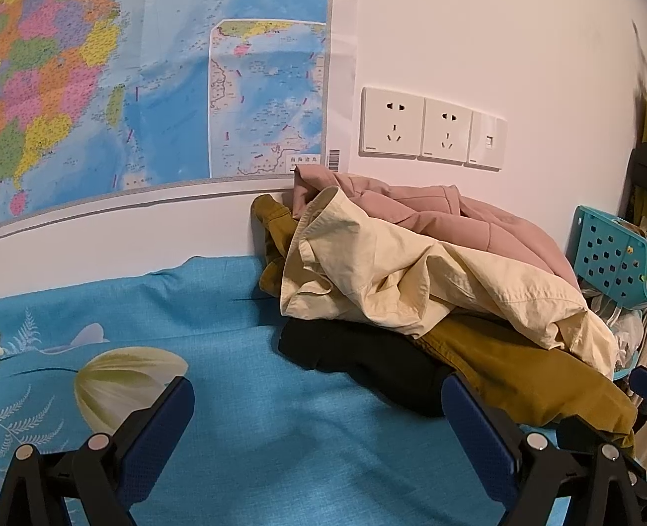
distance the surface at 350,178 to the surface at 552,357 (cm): 22
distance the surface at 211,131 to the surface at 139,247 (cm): 16
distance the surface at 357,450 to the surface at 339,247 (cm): 15
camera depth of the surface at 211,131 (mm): 290
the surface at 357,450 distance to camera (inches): 8
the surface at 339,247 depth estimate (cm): 21
